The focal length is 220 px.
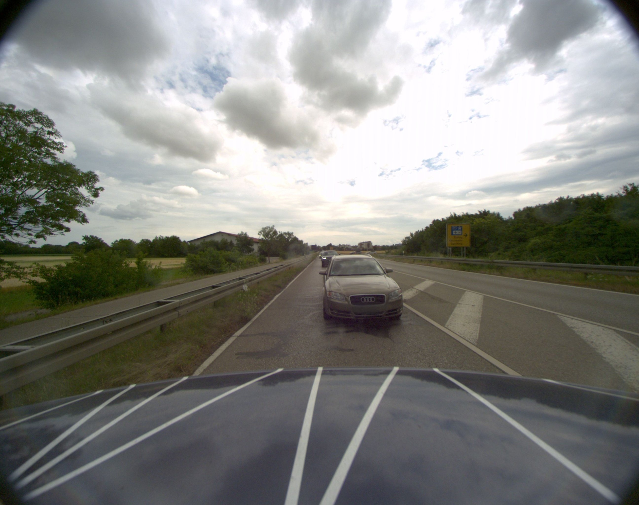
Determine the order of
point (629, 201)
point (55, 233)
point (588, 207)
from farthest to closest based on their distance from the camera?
point (588, 207) > point (629, 201) > point (55, 233)

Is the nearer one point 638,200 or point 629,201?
point 638,200

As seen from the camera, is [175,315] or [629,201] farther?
[629,201]

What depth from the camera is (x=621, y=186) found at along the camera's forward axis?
60.0 feet

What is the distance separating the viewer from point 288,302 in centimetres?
763

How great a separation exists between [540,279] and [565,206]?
18840mm

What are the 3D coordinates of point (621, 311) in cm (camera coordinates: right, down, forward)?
(724, 136, 540)

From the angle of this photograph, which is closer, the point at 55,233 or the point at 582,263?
the point at 55,233

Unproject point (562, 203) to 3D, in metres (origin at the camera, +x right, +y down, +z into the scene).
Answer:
(23.16, -4.97, 21.49)

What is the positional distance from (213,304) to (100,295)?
24.2 feet

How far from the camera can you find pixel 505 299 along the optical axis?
698 cm

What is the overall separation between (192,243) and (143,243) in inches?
623

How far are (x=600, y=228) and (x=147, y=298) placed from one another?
29652mm

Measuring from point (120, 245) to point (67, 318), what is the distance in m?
91.7

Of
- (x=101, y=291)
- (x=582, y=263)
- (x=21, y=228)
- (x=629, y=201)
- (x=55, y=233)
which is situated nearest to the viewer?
(x=21, y=228)

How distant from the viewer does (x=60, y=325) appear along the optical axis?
587 centimetres

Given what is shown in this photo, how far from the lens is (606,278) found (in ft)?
25.7

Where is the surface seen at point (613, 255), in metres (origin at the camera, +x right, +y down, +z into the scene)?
(18.90, 0.01, 14.46)

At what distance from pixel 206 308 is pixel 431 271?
14819mm

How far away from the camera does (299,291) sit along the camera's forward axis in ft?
32.2

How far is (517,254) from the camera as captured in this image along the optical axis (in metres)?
21.0

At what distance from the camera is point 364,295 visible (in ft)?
14.9

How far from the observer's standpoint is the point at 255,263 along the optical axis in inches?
1177
